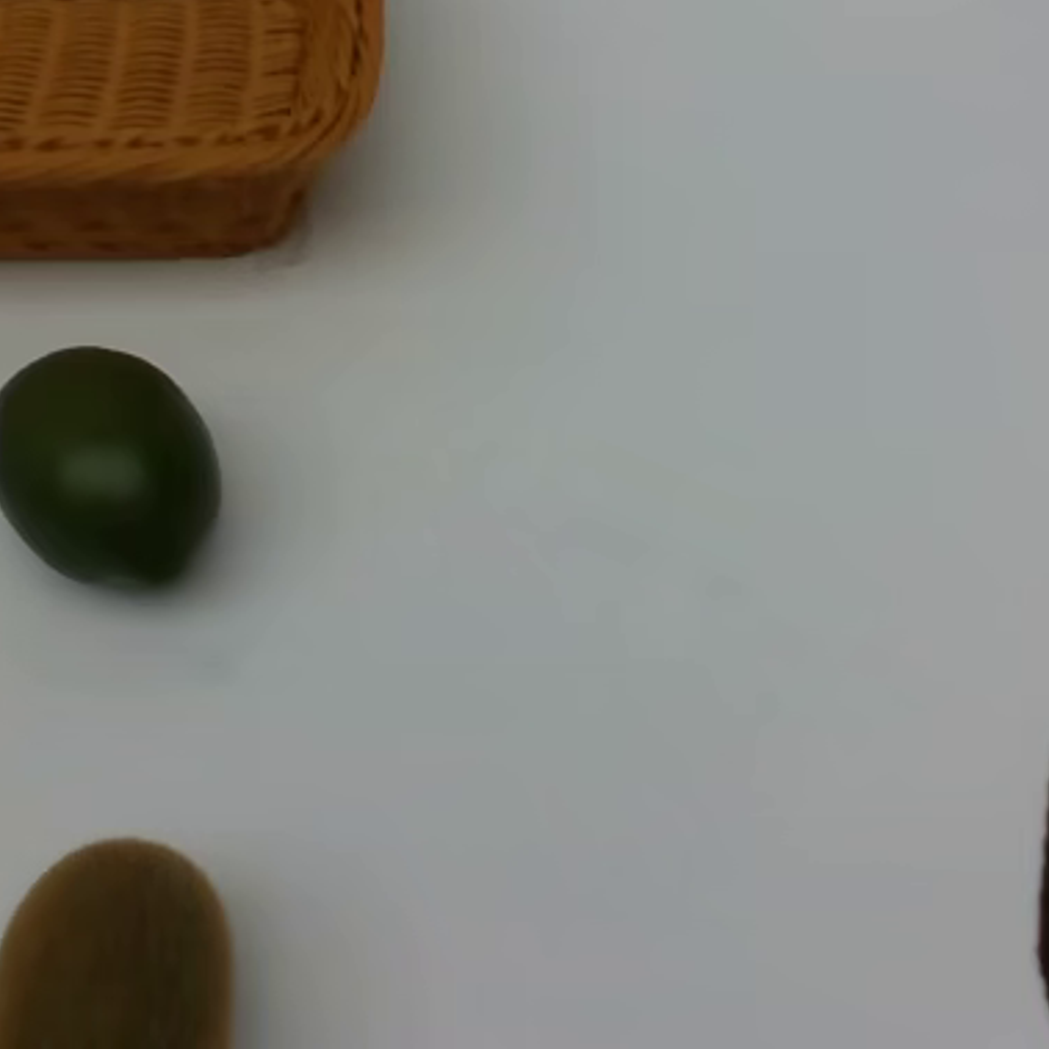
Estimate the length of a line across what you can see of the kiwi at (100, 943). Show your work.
True size ≈ 4.9 cm
Endpoints: (1, 943), (231, 943)
Apparent size = 231 − 1 = 230 px
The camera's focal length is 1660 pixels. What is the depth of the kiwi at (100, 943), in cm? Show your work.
Depth = focal length × true size ÷ apparent size = 1660 × 4.9 ÷ 230 = 35.4 cm
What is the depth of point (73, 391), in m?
0.443
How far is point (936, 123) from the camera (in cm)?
59.1
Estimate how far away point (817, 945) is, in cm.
38.7
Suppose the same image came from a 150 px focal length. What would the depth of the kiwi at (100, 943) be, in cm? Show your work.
Depth = focal length × true size ÷ apparent size = 150 × 4.9 ÷ 230 = 3.2 cm
